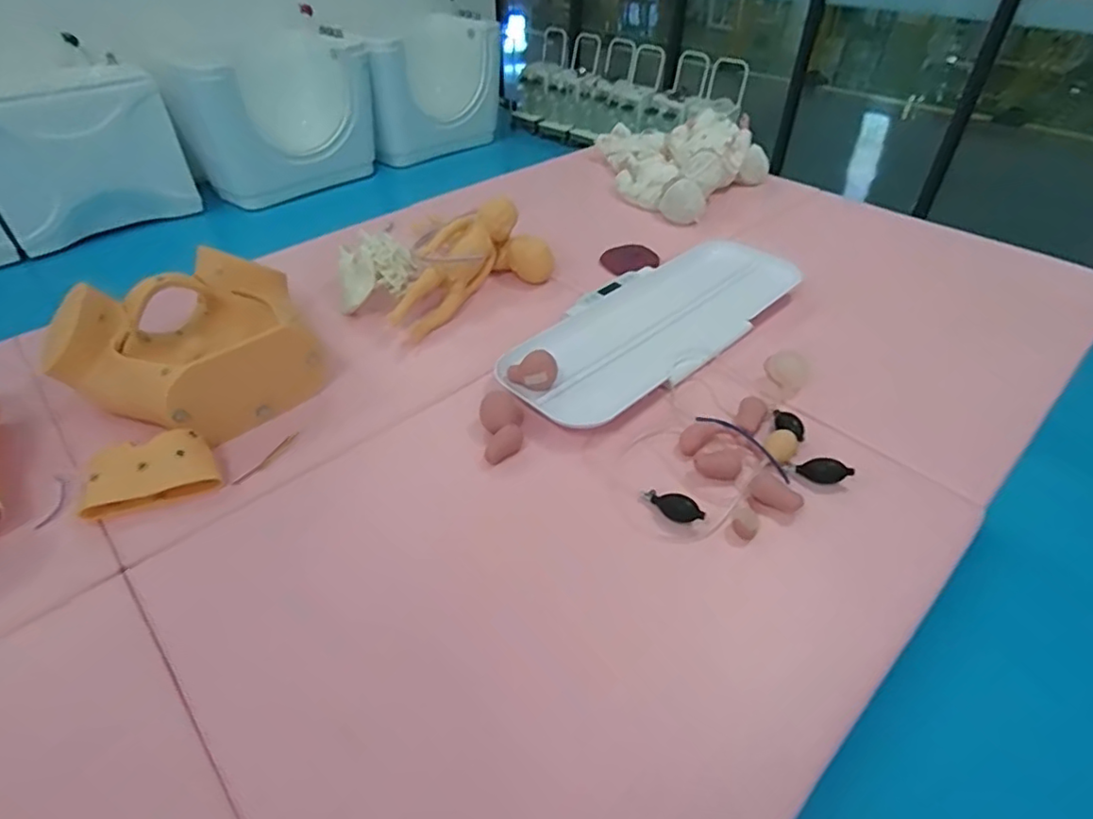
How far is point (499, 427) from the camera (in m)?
0.97
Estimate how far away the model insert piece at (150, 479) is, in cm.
90.0
